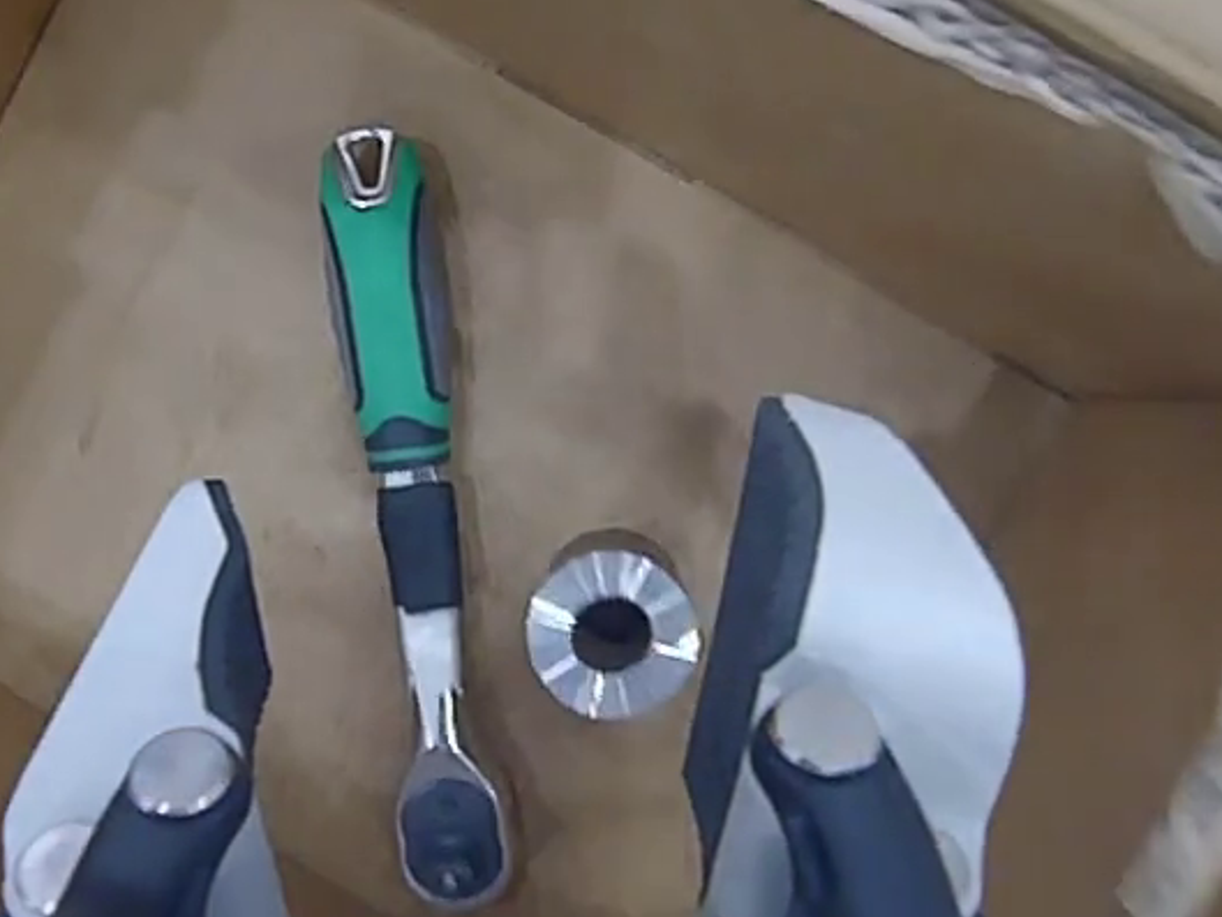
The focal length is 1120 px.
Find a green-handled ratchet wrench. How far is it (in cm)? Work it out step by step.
Pixel: (377, 197)
Edges: (370, 129), (456, 909)
Size in pixels = √((456 - 370)² + (909 - 129)²) = 785 px
True size ≈ 20.4 cm
Depth = focal length · true size / size in pixels = 1120 · 20.4 / 785 = 29.1 cm
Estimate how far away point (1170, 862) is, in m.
0.16
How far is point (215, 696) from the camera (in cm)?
10.2
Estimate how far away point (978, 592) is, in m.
0.09
